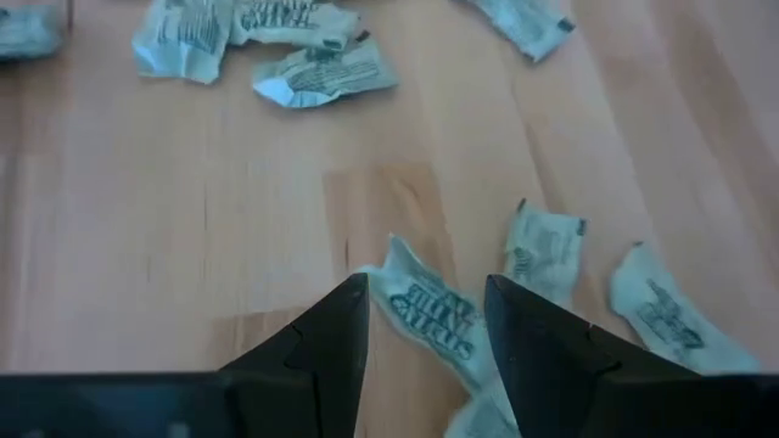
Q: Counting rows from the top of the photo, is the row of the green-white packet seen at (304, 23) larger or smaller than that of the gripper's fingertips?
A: smaller
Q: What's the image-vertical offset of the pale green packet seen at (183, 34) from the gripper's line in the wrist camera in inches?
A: up: 2.8 inches
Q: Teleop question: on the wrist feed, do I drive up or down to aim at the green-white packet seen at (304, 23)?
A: up
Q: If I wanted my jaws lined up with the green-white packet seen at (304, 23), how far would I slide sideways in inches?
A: left: 1.8 inches
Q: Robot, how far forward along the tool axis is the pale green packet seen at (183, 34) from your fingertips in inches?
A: 2.5 inches
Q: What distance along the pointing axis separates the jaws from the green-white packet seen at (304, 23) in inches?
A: 2.9 inches
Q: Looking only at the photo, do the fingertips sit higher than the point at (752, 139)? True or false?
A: false
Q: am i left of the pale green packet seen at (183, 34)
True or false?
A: false
